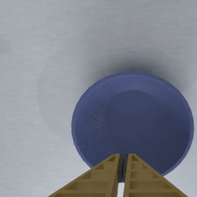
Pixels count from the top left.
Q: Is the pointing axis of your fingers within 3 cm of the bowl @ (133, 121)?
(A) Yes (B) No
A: A
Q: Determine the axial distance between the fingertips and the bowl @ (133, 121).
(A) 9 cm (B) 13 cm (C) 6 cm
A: A
